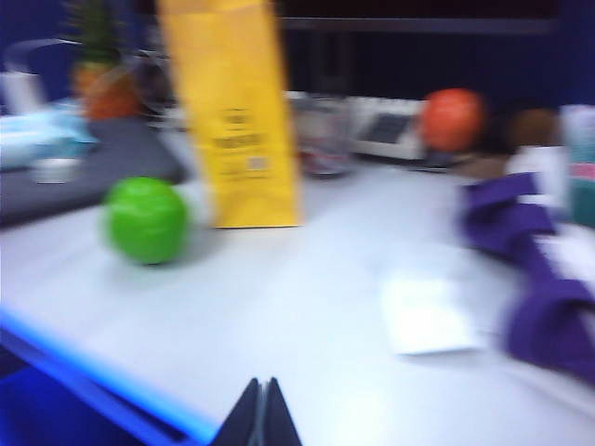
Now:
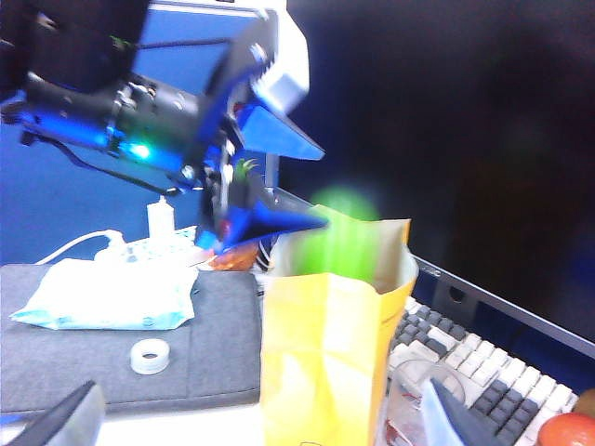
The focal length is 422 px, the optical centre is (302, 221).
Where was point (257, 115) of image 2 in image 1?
out of view
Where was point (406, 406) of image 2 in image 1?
[309, 124]
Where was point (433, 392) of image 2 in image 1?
on the gripper
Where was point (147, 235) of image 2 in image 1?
[9, 115]
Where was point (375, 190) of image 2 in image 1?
out of view
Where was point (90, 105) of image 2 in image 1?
out of view
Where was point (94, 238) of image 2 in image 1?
out of view
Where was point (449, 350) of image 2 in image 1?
hidden
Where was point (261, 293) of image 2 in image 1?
[154, 129]
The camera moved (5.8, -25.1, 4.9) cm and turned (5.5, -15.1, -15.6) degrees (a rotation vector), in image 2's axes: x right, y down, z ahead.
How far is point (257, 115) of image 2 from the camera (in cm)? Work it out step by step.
In image 1: out of view, so can't triangulate
Depth ≈ 32.8 cm
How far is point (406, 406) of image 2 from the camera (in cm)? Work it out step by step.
In image 1: (309, 124)
Lens distortion: small
With the camera's turn undone = (309, 124) rotated by (-5.5, 15.1, 15.6) degrees = (443, 183)
Parallax in y = 183 - 406 = -223 px
Pixels from centre = 183 - 221 = -38 px
Depth = (focal length * move down - pixels from centre * move ahead) / parallax = (422 * (-25.1) - (-38) * 4.9) / (-223) = (-10592.2 - (-186.2)) / (-223) = -10406 / (-223) = 46.7 cm
